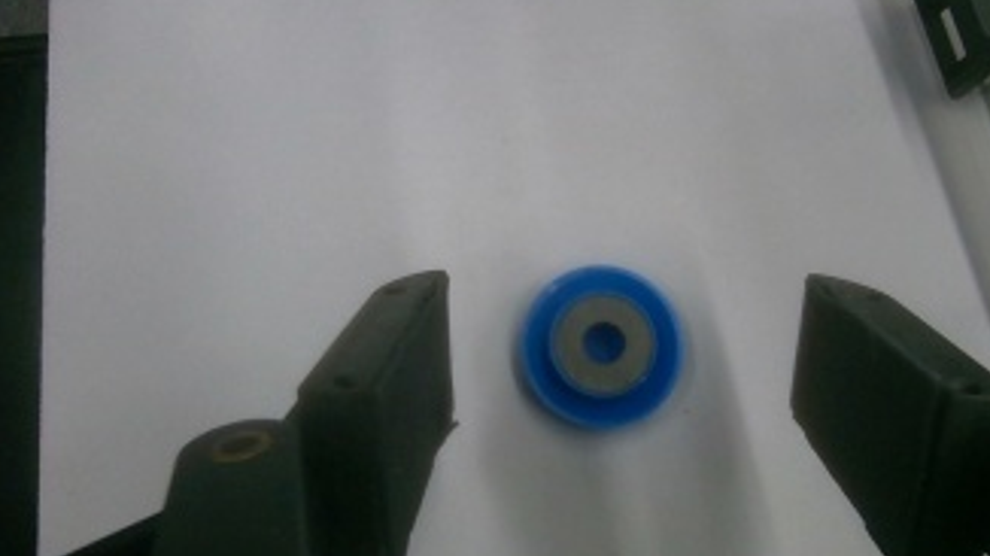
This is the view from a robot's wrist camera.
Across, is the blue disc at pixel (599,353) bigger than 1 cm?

yes

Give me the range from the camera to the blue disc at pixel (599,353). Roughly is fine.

12 cm

